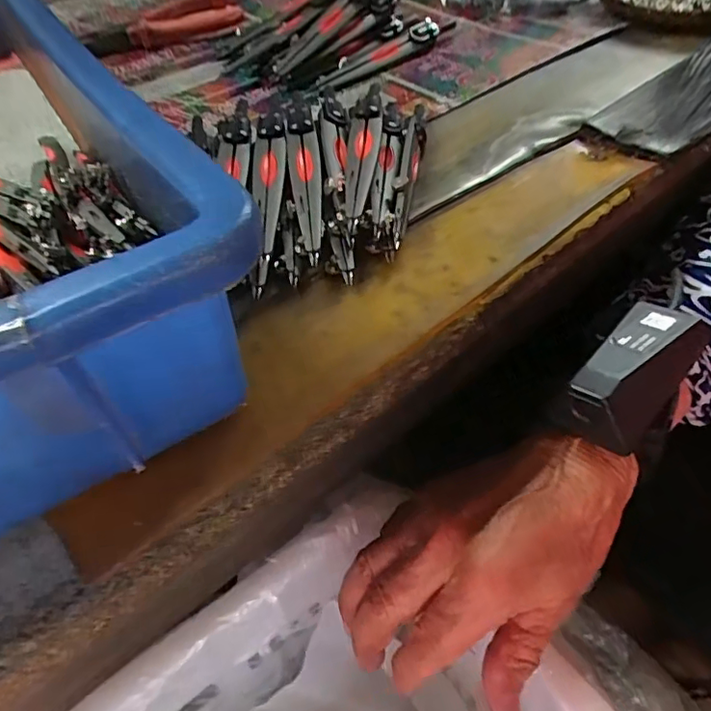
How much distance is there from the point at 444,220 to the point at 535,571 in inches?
5.96

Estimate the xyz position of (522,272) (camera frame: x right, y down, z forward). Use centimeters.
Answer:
(6.7, -3.3, 22.0)

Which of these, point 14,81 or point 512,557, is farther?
point 14,81

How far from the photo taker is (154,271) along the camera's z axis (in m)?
0.11

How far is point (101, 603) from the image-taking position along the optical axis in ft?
0.49

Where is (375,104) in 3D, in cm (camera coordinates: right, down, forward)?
(1.0, -12.6, 27.4)

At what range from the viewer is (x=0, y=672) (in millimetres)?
138

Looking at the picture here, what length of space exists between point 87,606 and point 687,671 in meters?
0.41

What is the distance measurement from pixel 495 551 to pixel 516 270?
0.11m

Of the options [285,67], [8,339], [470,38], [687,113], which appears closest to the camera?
[8,339]

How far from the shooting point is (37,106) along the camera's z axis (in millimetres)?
253

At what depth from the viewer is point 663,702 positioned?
0.32 metres

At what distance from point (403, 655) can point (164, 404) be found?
0.536ft

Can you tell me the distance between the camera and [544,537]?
217mm

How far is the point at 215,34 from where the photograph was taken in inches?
16.45

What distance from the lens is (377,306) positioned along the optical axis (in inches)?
8.32

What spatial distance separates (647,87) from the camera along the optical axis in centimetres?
30.2

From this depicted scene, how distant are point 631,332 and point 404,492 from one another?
135 millimetres

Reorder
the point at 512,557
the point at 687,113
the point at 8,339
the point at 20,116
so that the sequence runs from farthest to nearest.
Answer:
the point at 687,113 > the point at 20,116 > the point at 512,557 > the point at 8,339

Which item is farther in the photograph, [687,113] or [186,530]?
[687,113]

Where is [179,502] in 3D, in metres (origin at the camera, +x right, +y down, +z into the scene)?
(-0.052, 0.044, 0.162)

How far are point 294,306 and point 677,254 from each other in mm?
214

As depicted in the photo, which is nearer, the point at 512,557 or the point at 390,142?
the point at 512,557
